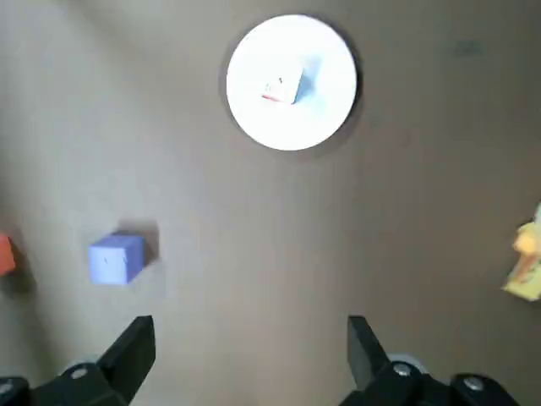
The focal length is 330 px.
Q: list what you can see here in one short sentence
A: there's a round white plate with a small white object on it, a bluish-purple block, part of an orange block, a yellow object at the right edge and two black gripper fingers.
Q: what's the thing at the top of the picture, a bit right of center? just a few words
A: a round white plate
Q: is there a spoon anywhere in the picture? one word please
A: no
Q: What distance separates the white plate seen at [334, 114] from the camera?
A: 476mm
